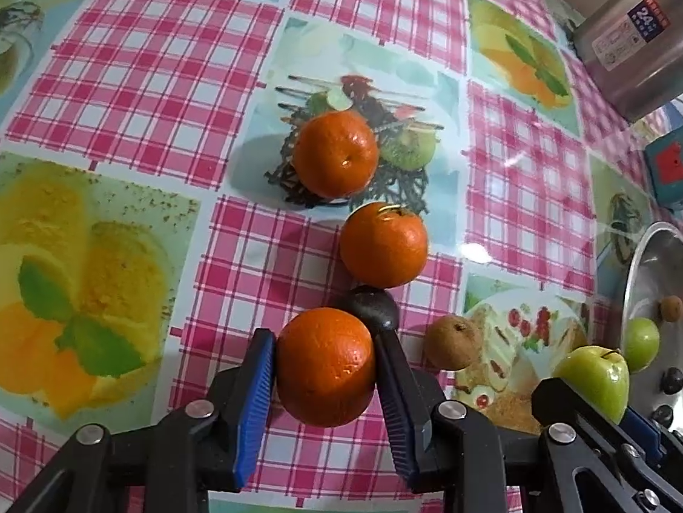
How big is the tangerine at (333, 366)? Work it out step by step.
Real size ~ 3.0 cm
Opposite edges: (276, 370), (374, 364)
Size in pixels = sqrt((374 - 276)**2 + (370 - 364)**2) = 98 px
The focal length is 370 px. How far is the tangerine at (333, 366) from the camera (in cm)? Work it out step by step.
Depth = focal length * real size / size in pixels = 370 * 3.0 / 98 = 11.3 cm
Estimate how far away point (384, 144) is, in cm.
18.3
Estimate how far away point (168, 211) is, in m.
0.15
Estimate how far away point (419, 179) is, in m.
0.18
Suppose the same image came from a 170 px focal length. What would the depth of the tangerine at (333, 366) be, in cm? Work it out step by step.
Depth = focal length * real size / size in pixels = 170 * 3.0 / 98 = 5.2 cm
